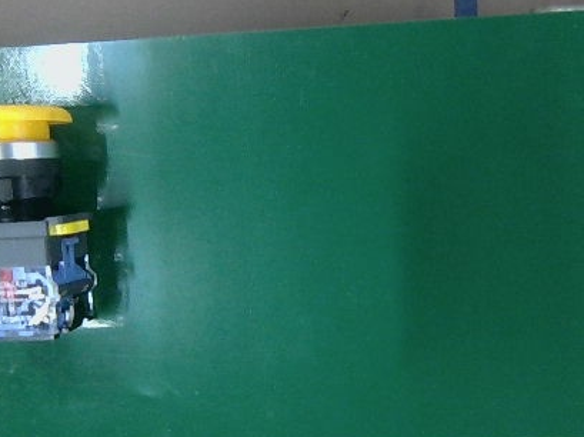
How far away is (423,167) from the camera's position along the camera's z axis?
0.772 ft

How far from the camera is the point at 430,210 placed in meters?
0.234

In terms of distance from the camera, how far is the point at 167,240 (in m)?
0.247

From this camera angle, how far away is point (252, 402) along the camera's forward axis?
9.45 inches

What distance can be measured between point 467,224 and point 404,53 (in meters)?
0.065

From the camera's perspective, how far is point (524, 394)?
227 mm

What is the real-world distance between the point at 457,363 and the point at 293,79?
0.386 ft

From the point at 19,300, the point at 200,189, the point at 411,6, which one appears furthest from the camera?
the point at 411,6

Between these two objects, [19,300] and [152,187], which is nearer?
[19,300]

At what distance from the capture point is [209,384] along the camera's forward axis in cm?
24.3

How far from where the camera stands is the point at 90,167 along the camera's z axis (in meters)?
0.253

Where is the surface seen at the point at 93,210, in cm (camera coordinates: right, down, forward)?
(-7.3, -0.3, 25.2)

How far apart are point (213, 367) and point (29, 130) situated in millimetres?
104

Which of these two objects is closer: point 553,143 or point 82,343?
point 553,143

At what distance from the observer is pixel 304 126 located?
241mm

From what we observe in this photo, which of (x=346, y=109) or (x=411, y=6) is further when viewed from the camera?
(x=411, y=6)

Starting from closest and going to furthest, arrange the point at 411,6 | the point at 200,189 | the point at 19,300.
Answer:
the point at 19,300 < the point at 200,189 < the point at 411,6

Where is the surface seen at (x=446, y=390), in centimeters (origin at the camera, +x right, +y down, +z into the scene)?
(5.5, 6.1, 23.1)

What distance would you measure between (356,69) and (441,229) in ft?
0.213

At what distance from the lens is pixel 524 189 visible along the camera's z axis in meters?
0.230

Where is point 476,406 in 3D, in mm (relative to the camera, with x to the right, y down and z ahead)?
(65, 67, 229)

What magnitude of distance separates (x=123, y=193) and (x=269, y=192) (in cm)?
5.4

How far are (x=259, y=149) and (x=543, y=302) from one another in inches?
4.53
